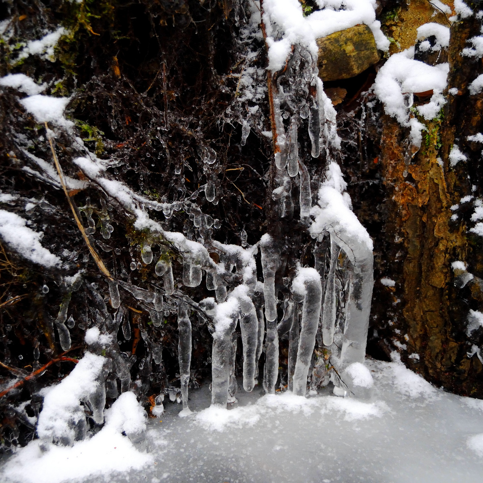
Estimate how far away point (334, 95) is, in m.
0.790
